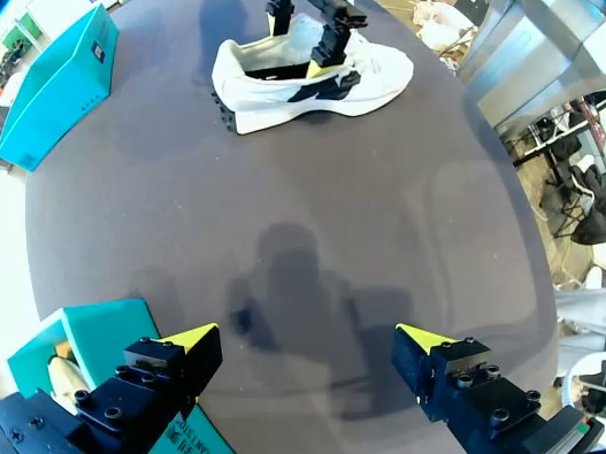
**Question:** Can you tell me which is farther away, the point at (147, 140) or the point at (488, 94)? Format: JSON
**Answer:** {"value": "point at (488, 94)"}

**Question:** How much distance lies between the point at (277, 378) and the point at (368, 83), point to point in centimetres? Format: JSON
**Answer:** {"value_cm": 38.9}

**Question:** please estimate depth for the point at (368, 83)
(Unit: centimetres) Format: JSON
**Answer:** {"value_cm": 27.0}

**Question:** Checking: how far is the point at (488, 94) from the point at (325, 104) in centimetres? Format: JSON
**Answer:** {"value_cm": 61.4}

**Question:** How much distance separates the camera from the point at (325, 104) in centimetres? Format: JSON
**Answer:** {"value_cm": 29.4}

